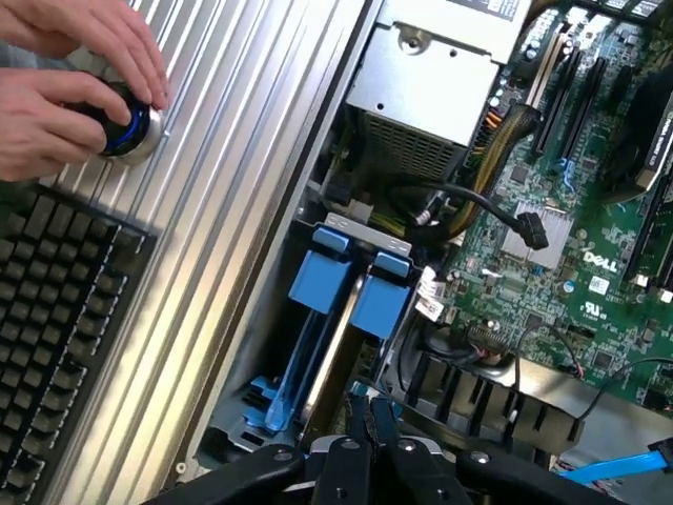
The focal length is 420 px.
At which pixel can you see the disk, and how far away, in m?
(321, 278), 0.205 m

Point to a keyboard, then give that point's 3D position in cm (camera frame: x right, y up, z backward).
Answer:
(52, 315), at (-23.9, -4.9, -34.5)

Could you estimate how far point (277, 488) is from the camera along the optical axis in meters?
0.096

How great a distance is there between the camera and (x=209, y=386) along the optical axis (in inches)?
7.60

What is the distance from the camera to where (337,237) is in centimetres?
20.2

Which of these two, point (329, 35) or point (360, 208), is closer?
point (360, 208)

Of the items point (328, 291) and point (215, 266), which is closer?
point (328, 291)

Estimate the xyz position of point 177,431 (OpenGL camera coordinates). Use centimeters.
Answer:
(-14.2, -15.6, -36.8)

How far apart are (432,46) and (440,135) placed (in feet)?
0.146

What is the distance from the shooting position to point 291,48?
38.6cm

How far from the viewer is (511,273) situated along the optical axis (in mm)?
330

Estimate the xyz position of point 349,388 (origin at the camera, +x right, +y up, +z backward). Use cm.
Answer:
(0.7, -6.5, -20.4)

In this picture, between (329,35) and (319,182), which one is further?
(329,35)

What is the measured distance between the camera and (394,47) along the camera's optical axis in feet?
0.659

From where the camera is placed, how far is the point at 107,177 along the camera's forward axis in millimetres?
390

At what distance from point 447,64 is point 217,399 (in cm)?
19.3

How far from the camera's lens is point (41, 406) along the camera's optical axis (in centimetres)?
34.6

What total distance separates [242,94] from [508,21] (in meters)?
0.260

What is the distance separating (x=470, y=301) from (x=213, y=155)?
0.263 meters

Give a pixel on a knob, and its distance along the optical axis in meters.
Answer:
(133, 130), 0.362 meters
